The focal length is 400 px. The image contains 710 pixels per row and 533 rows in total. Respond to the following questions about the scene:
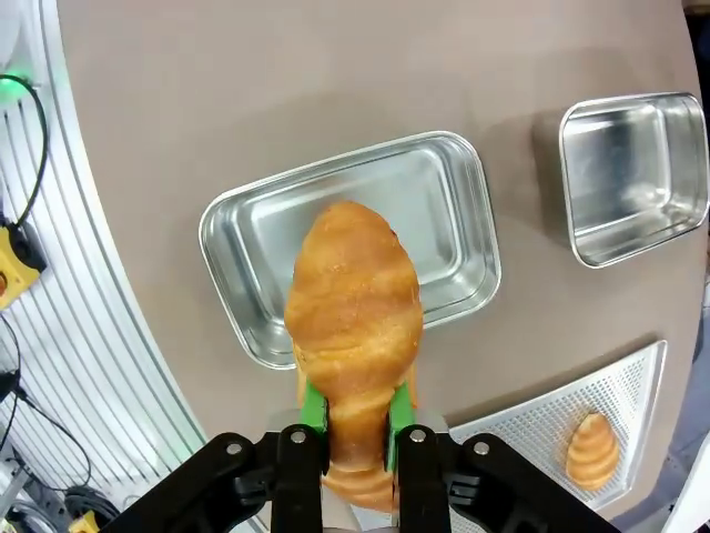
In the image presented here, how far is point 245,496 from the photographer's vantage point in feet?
0.300

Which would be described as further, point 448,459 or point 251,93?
point 251,93

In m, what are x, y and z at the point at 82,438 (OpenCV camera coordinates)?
(-0.444, 0.266, 0.504)

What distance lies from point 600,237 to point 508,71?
0.526ft

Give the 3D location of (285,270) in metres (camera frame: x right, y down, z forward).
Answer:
(-0.054, -0.003, 0.303)

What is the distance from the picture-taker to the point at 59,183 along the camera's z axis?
0.387 metres

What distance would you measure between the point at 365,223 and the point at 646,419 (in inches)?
21.26

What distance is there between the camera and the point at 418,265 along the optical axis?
0.313 metres

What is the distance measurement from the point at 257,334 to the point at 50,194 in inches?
14.03

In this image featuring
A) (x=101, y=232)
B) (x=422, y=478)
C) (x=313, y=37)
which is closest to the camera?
(x=422, y=478)

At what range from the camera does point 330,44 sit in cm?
25.7

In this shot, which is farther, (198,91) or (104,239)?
(104,239)

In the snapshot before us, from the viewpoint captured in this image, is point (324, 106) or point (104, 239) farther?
point (104, 239)

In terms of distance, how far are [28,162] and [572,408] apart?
72.0 cm

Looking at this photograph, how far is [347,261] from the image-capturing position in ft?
0.381

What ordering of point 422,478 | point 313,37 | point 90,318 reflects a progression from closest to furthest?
point 422,478
point 313,37
point 90,318

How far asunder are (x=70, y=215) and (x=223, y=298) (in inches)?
12.53

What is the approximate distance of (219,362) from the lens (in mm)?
328

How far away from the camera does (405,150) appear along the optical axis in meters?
0.272

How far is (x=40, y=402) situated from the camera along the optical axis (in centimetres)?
47.8

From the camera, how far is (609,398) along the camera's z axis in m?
0.398

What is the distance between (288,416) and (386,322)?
0.040 meters

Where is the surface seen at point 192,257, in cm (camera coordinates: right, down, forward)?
(-12.9, -1.3, 29.7)
